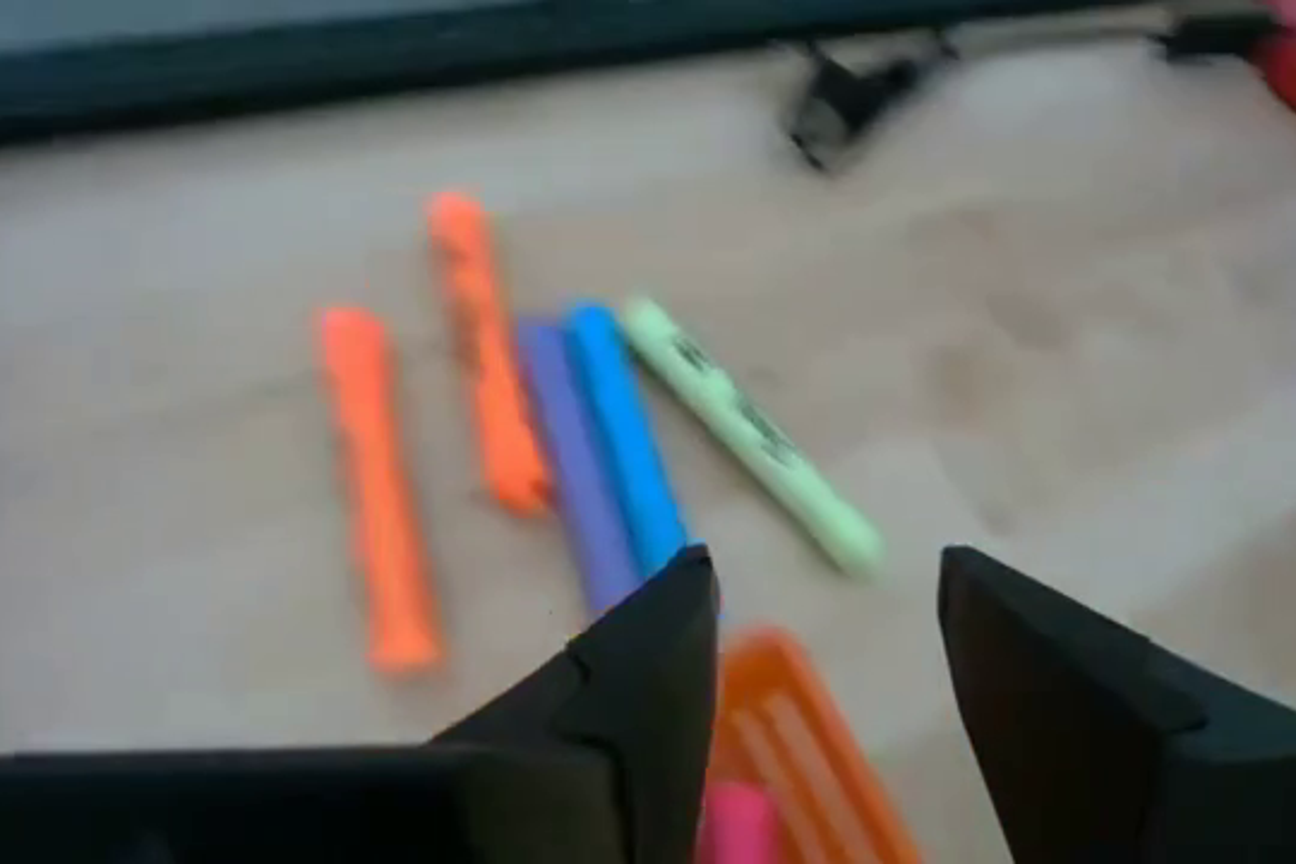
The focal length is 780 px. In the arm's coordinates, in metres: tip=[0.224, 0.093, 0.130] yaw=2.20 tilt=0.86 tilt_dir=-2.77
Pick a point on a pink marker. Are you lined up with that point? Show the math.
Pink marker: at (742, 826)
Going straight down, the gripper lands at: (651, 715)
Offset right in the image ≈ 0.022 m
Offset up in the image ≈ -0.031 m
Image right, in the arm's axes = (cos(yaw), sin(yaw)) = (cos(2.20), sin(2.20)) = (-0.589, 0.808)
Image up, in the arm's axes = (-sin(yaw), cos(yaw)) = (-0.808, -0.589)
Move = offset right × image right + offset up × image up = 0.022 × (-0.589, 0.808) + (-0.031) × (-0.808, -0.589) = (0.012, 0.036) m
Goal = tip + move = (0.224, 0.093) + (0.012, 0.036) = (0.236, 0.129) m
Length of the move = √(0.012² + 0.036²) = 0.038 m
Lined up (within 0.02 m)? 0.038 ≥ 0.02, so no
